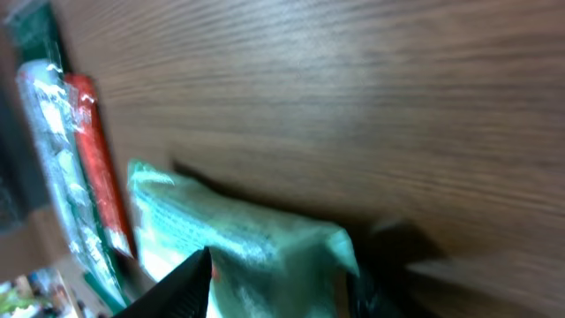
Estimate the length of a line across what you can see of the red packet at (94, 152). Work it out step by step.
Actual size ≈ 14.4 cm
Edges: (74, 74), (121, 253)
Apparent size = √((121 - 74)² + (253 - 74)²) = 185 px
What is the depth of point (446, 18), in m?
0.059
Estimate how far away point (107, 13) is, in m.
0.150
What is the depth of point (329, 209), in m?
0.094
